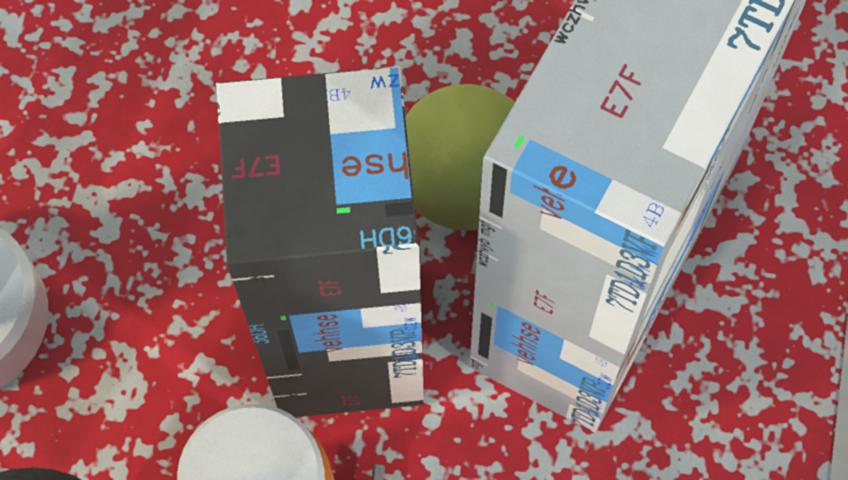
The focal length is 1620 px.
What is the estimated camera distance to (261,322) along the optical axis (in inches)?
23.62

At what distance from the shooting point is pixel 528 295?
0.61m

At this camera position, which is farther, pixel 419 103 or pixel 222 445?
pixel 419 103

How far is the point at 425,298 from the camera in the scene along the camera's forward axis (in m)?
0.75

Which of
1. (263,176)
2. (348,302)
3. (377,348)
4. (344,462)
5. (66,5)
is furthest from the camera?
(66,5)

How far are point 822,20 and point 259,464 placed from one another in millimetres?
372

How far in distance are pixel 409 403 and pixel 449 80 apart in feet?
0.54

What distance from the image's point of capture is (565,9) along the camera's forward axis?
0.80m

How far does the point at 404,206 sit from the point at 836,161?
0.30m

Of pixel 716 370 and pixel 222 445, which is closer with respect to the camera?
pixel 222 445

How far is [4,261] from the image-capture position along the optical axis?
0.72 m

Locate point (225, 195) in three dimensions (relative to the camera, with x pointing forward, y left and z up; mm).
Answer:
(549, 67, 15)

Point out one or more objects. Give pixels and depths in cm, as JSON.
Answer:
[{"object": "box", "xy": [611, 186], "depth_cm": 51.3}]

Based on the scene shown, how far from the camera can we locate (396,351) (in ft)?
2.13

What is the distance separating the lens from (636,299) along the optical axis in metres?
0.56

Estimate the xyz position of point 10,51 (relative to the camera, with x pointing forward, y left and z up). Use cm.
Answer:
(79.7, 20.4, 9.3)

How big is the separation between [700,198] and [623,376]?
0.15m

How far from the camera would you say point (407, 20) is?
0.80 metres
